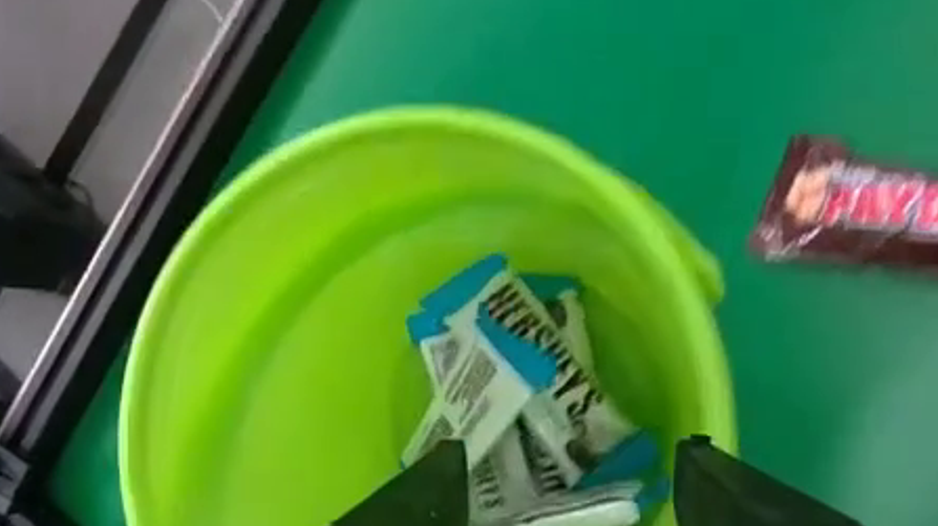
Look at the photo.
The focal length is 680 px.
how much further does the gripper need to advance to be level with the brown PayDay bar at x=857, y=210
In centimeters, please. Roughly 11.5 cm
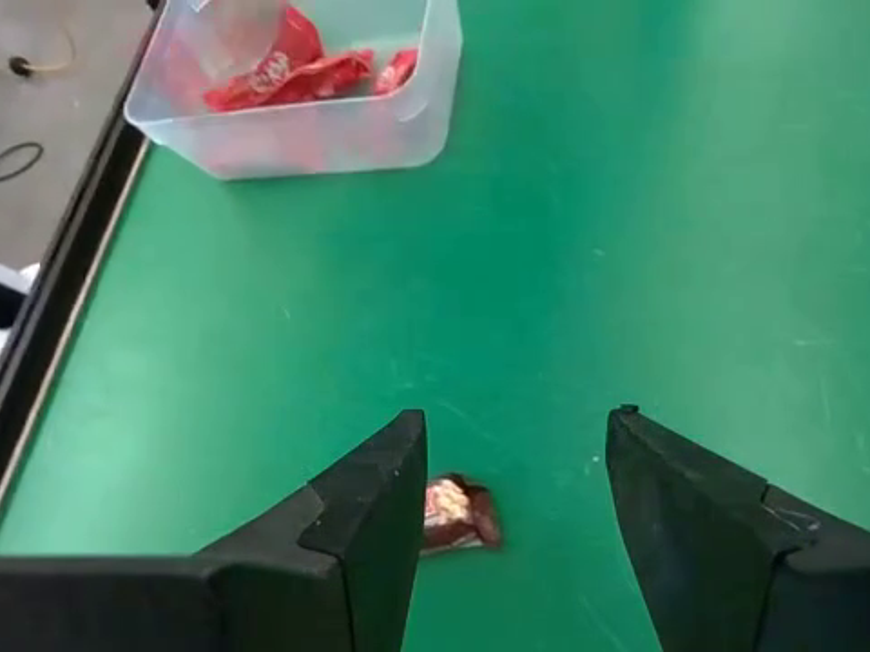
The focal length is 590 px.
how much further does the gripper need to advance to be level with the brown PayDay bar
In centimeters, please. Roughly 11.1 cm
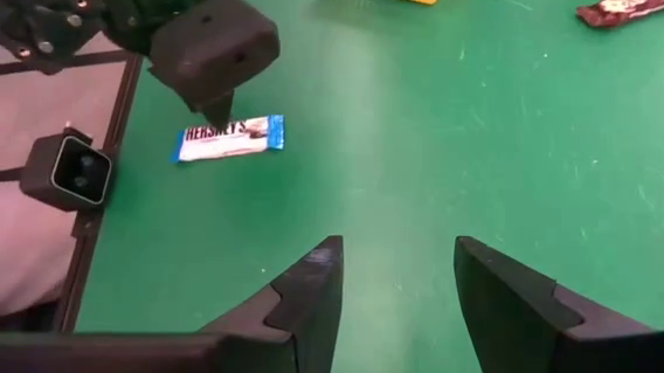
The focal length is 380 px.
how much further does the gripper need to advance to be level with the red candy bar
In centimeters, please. Roughly 26.2 cm
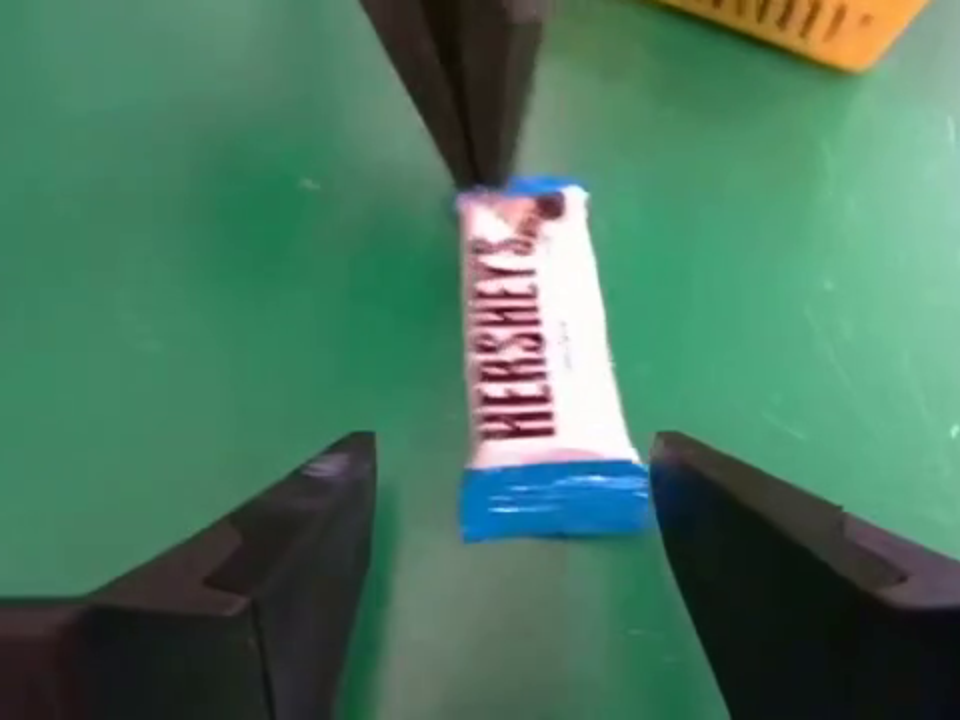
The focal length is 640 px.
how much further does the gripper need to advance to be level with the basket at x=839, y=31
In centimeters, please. Roughly 12.3 cm
